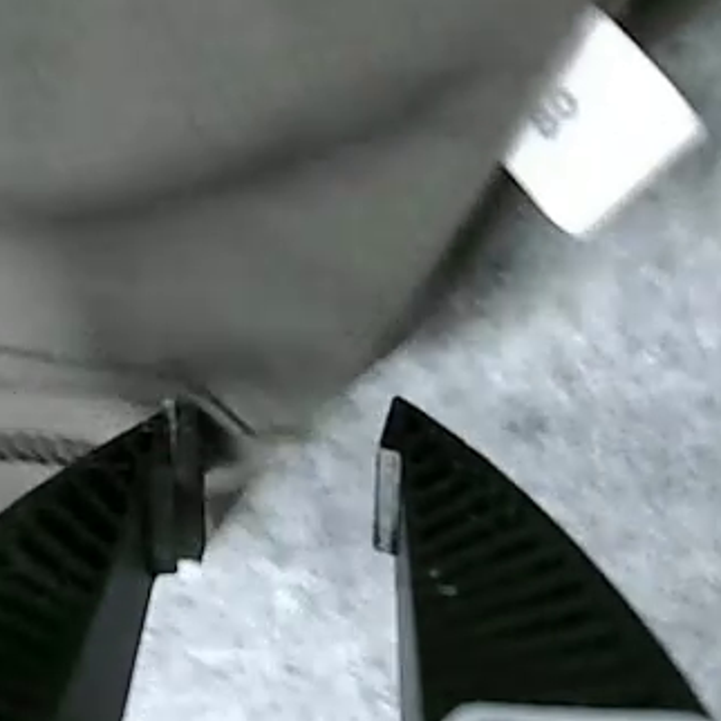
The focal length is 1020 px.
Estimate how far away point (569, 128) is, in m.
0.124
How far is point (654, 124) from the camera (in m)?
0.120
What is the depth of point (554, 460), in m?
0.141
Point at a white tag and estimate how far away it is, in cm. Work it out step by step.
Pixel: (601, 119)
Edge pixels: (552, 86), (642, 186)
Size in pixels = √((642 − 552)² + (186 − 86)²) = 135 px
True size ≈ 1.6 cm
Depth = focal length × true size ÷ size in pixels = 1020 × 1.6 ÷ 135 = 12.1 cm
